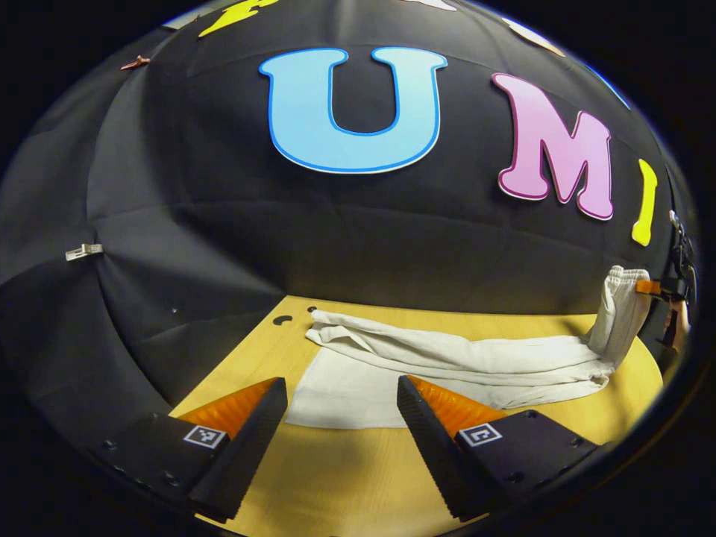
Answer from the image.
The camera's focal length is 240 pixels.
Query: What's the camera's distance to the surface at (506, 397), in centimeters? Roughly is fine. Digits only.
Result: 27
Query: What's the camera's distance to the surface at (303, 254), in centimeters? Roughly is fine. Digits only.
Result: 50
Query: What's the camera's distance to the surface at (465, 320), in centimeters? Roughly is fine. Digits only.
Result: 52
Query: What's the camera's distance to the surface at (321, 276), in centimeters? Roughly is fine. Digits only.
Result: 54
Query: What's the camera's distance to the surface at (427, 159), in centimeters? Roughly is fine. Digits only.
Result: 33
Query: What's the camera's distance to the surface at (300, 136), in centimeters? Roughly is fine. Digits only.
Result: 33
